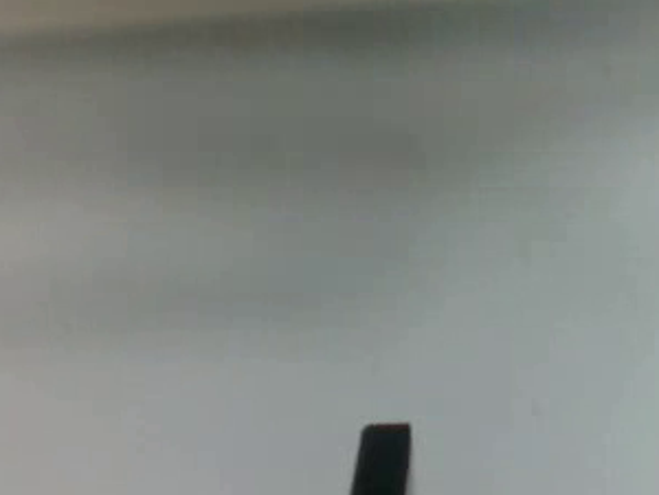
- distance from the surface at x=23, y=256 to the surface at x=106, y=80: 8 cm.
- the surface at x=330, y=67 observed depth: 53 cm.
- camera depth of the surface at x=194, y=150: 53 cm.
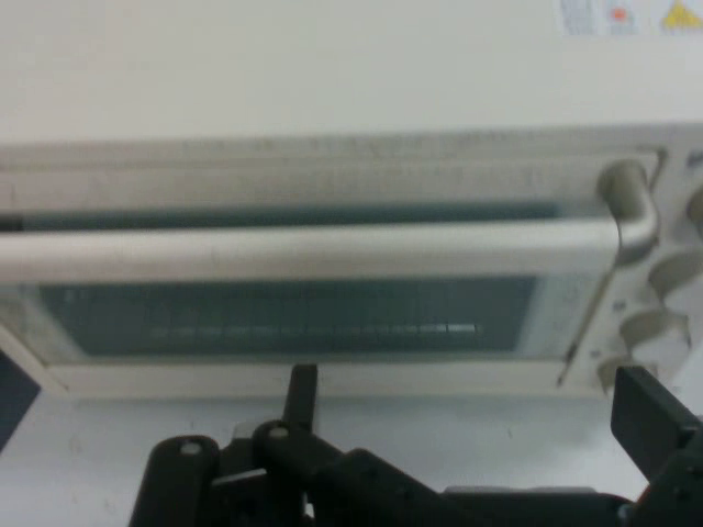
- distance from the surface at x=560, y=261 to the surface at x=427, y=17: 15 cm.
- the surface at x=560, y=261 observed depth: 30 cm.
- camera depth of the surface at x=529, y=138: 30 cm.
